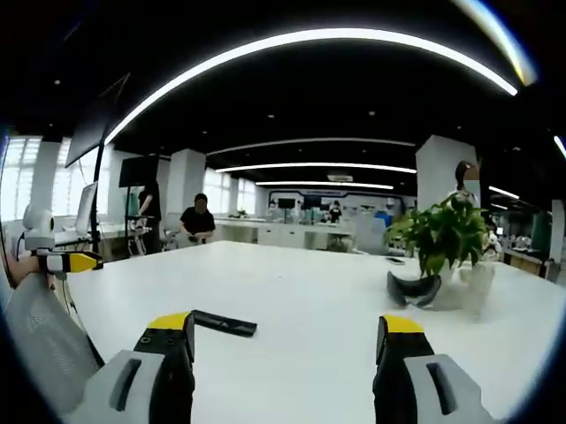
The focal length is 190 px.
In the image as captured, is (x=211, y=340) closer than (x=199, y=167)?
Yes

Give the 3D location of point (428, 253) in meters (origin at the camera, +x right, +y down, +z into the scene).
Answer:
(0.416, 0.080, 0.413)

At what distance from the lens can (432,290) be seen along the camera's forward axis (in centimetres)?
35.6

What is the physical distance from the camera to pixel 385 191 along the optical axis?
4388 mm

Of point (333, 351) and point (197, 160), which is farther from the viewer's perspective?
point (197, 160)

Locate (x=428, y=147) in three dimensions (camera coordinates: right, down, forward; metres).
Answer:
(2.330, -1.245, 2.132)

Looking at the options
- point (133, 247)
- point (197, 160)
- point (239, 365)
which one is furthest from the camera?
point (197, 160)

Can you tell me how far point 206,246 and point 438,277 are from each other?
1.167 m

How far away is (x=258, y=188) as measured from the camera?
4.931 m

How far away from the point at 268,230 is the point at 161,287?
2403mm

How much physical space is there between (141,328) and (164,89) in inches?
89.42

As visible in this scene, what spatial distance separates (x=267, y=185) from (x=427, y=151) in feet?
12.910

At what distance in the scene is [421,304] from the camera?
0.367 meters

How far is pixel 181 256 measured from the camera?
812 millimetres

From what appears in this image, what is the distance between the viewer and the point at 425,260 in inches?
16.65

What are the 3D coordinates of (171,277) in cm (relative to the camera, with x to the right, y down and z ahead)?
(-38.3, 18.0, 53.6)

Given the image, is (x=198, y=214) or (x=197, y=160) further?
(x=197, y=160)

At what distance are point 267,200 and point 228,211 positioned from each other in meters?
1.078

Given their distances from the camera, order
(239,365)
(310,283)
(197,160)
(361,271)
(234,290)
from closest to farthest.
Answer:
(239,365) < (234,290) < (310,283) < (361,271) < (197,160)

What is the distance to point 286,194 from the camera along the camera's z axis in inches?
197.33

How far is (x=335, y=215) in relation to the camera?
4.740 metres

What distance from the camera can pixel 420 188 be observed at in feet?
8.327

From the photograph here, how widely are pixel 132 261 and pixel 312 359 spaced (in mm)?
795
